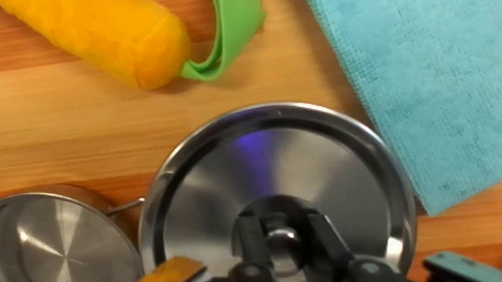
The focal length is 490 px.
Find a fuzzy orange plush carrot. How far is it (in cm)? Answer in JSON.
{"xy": [98, 20], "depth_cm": 19.8}
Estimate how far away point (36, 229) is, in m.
0.269
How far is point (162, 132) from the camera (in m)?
0.247
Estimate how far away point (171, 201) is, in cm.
18.4
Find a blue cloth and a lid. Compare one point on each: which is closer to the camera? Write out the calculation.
Blue cloth: at (482, 40), depth ≈ 21.2 cm
Lid: at (287, 158), depth ≈ 17.7 cm
Comparison: 17.7 < 21.2
Closer to the camera: lid
